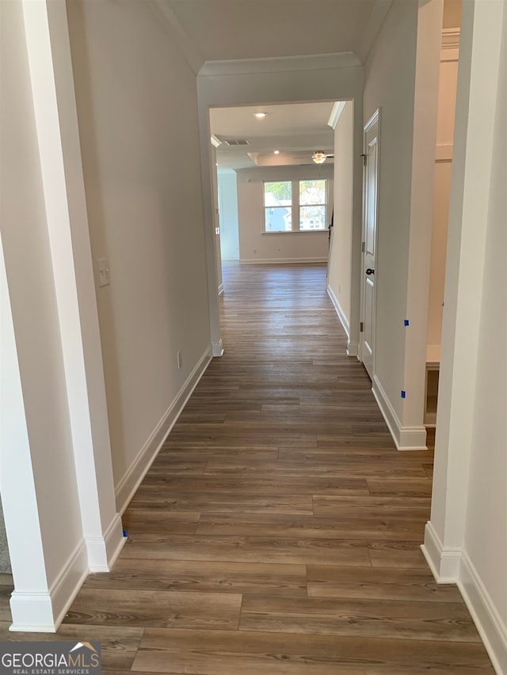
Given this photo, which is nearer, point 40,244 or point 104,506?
point 40,244

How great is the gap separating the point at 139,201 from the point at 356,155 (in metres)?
2.62

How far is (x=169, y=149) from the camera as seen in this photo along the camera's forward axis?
11.1ft

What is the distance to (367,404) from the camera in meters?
3.59

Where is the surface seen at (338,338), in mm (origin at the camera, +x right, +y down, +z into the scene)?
(963, 9, 5445)

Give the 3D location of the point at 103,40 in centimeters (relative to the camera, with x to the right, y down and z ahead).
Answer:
(-69, -136, 220)

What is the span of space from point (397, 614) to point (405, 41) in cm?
282

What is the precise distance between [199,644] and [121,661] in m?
0.25

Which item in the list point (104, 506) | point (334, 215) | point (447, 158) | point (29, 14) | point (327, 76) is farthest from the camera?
point (334, 215)

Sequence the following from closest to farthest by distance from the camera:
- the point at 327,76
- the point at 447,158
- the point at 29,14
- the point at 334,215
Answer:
1. the point at 29,14
2. the point at 447,158
3. the point at 327,76
4. the point at 334,215

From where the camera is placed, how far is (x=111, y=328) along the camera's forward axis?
7.41 feet

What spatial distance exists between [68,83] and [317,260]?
11.9 m

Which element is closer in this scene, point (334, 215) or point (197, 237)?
point (197, 237)

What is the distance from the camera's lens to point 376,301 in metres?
3.69

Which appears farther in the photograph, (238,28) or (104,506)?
(238,28)

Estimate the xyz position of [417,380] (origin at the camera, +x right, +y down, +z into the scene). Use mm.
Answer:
(964, 252, 2836)

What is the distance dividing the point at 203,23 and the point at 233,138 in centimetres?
514

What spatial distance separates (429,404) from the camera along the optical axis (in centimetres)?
319

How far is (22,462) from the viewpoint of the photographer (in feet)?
5.15

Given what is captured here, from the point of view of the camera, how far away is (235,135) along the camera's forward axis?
802 cm

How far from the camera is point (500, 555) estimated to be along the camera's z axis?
1.49m

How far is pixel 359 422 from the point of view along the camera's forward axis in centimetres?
330

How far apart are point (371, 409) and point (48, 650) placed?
250 cm
